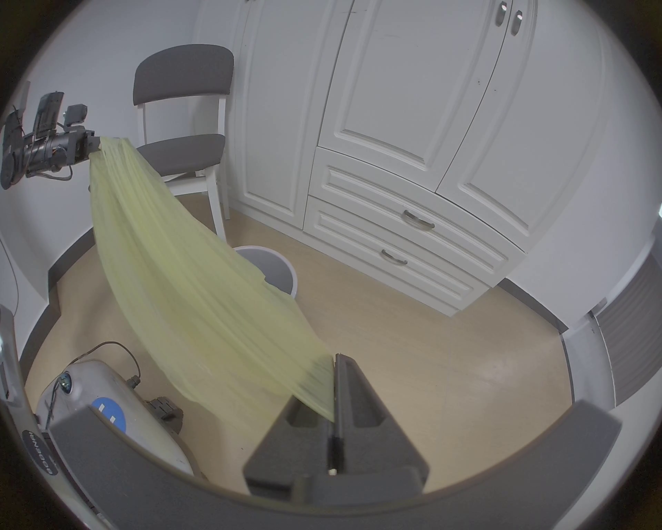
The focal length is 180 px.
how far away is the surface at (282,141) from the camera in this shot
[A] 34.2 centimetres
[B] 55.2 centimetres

B

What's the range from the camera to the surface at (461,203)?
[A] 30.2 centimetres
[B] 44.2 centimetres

B

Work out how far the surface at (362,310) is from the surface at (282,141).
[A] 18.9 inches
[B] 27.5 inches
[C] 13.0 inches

B

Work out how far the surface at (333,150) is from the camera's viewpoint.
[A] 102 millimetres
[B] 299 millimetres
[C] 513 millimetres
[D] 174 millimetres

C

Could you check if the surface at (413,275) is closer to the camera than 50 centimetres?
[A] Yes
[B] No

B

